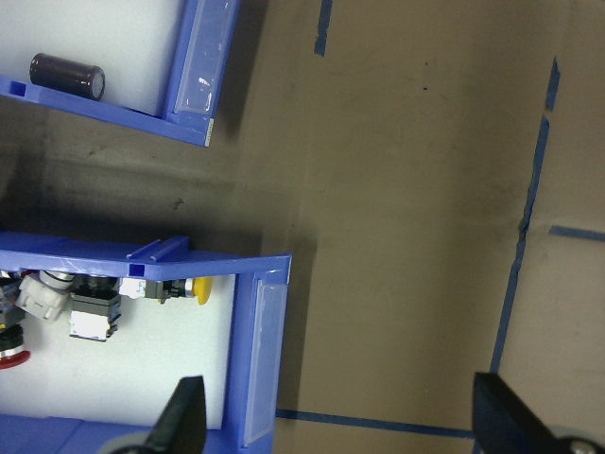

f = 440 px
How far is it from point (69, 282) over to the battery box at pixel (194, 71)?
8.1 inches.
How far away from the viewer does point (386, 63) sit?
16.3 inches.
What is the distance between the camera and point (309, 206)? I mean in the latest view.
17.2 inches.
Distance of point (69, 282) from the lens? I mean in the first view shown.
14.6 inches.
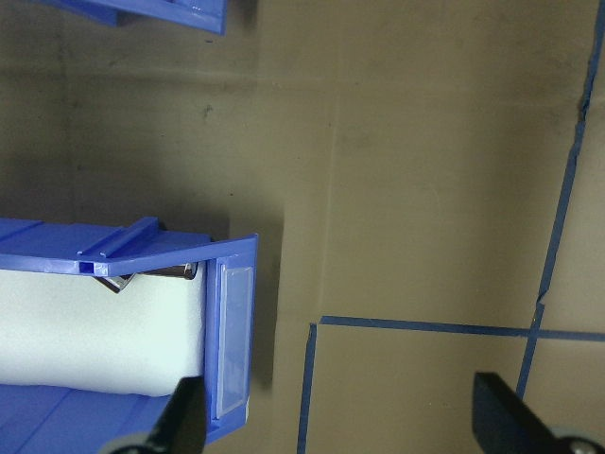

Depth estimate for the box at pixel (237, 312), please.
15.2 inches.
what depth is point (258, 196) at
16.7 inches.
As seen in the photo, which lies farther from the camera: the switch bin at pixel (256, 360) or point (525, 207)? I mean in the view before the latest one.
Point (525, 207).
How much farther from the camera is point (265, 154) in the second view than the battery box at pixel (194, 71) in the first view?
2.3 inches.
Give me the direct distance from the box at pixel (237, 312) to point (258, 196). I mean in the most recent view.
4.5 inches.
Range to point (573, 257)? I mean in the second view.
17.3 inches.
